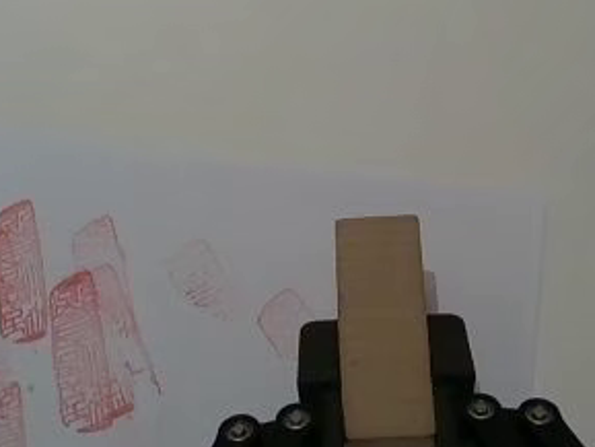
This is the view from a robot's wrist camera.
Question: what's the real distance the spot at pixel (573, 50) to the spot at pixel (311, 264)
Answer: 98 mm

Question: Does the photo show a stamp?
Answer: Yes

